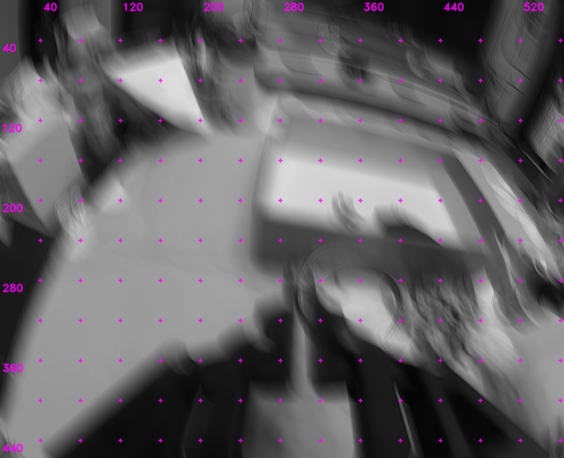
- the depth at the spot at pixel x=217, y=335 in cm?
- 19.3 centimetres
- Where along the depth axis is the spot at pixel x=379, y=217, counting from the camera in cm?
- 30.8 centimetres
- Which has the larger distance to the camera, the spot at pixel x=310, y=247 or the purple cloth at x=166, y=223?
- the purple cloth at x=166, y=223
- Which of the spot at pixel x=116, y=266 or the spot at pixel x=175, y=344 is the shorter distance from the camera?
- the spot at pixel x=175, y=344
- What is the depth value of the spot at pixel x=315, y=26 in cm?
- 135.1 centimetres
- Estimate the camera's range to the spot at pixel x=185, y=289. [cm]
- 21.5 centimetres
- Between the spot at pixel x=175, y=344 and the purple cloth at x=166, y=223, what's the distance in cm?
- 13.1 centimetres
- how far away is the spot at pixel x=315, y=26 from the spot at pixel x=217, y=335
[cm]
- 188.0 centimetres
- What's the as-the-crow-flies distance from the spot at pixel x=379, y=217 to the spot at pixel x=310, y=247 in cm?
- 14.1 centimetres
